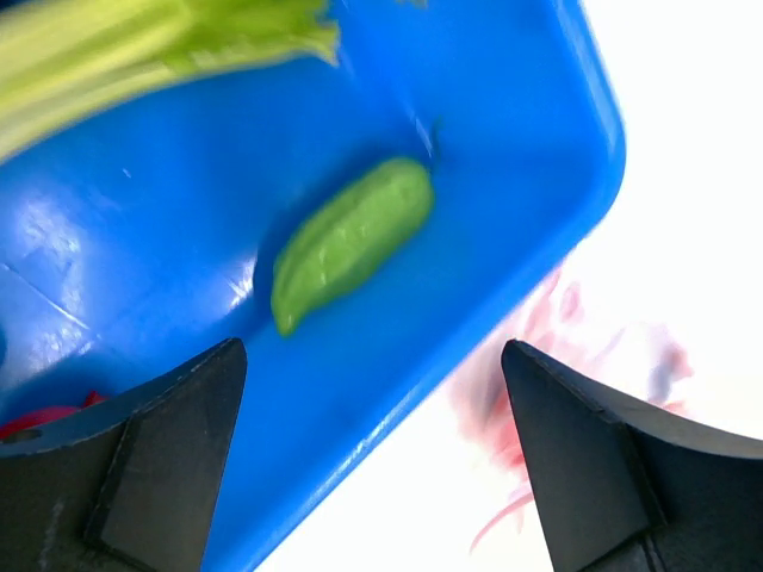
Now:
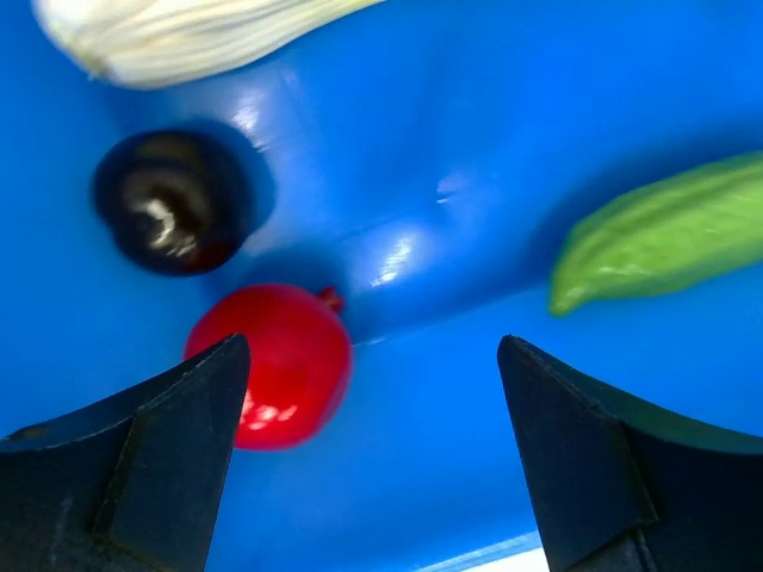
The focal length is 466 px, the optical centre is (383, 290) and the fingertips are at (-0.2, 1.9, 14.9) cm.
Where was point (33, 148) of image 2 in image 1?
out of view
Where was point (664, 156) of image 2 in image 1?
[326, 181]
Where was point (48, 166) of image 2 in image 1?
out of view
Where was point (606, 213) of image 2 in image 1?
[289, 243]
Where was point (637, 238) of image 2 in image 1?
[314, 255]
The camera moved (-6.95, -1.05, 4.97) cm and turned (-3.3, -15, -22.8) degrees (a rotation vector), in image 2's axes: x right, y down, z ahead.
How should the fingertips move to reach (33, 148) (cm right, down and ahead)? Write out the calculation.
Match in image 1: out of view, so can't triangulate
Estimated depth ≈ 17.5 cm
Right of the camera ≈ -13.3 cm
Down from the camera ≈ -5.4 cm
Offset = (right, down, depth) - fingertips = (-13.3, -5.4, 17.5) - (-0.2, 1.9, 14.9) = (-13.1, -7.3, 2.6) cm
Between the fingers? no
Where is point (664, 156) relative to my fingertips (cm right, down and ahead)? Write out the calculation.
Match in image 1: (326, 181)
Lens distortion: small
Without the rotation = (326, 181) rotated by (3.3, 15, 22.8) degrees = (499, 161)
Parallax in x = 499 - 664 = -165 px
Pixels from centre = 499 - 383 = 116 px
Depth = (focal length × move right - pixels from centre × move ahead) / parallax = (466 × (-6.95) - 116 × 4.97) / (-165) = (-3238.7 - 576.52) / (-165) = -3815.22 / (-165) = 23.1 cm
Right of the camera ≈ 14.1 cm
Down from the camera ≈ -6.7 cm
Offset = (right, down, depth) - fingertips = (14.1, -6.7, 23.1) - (-0.2, 1.9, 14.9) = (14.3, -8.6, 8.2) cm
Between the fingers? no
